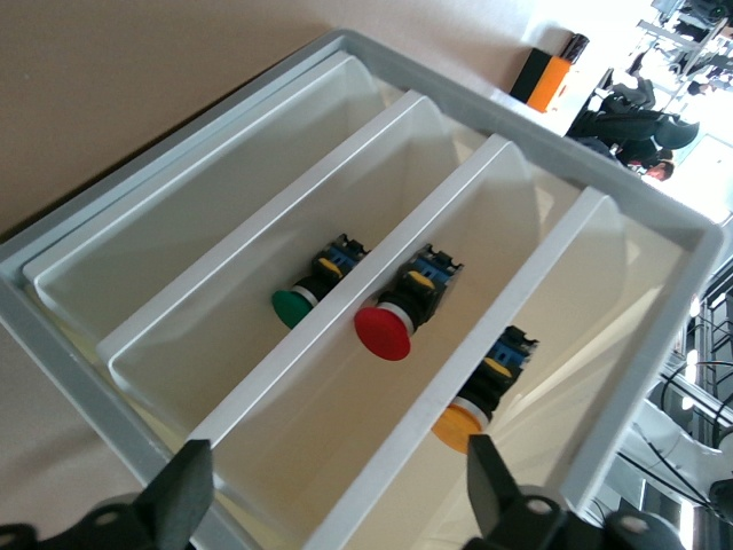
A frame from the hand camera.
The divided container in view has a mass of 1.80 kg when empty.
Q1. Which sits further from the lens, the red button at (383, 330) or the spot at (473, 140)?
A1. spot at (473, 140)

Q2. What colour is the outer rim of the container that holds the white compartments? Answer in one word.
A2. Gray

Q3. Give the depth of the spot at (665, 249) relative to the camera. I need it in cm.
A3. 24.4

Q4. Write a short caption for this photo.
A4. A robot gripper hovers over a divided bin holding three push buttons in separate compartments.

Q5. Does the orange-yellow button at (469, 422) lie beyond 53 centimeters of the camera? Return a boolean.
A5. false

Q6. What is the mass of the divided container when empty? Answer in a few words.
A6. 1.80 kg

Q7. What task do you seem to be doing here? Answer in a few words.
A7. Sorting push buttons into compartments

